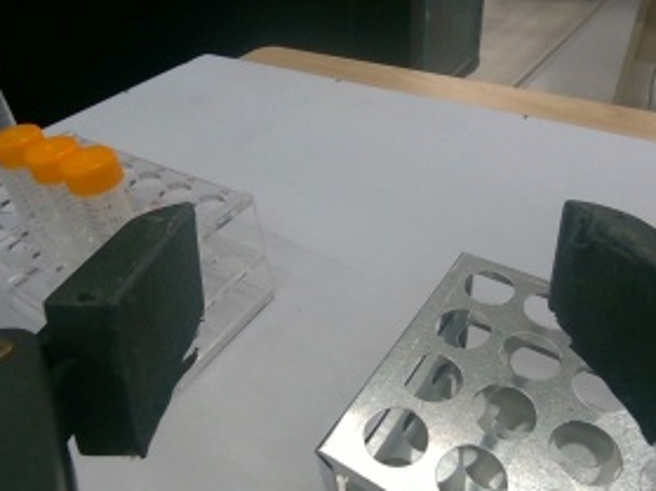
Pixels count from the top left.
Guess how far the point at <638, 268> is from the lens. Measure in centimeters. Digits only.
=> 6.8
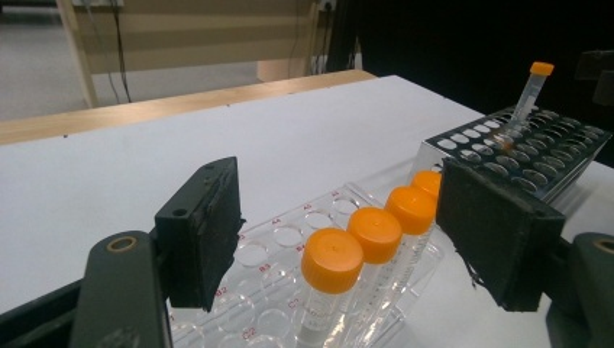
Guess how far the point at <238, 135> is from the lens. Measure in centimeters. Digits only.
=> 39.6
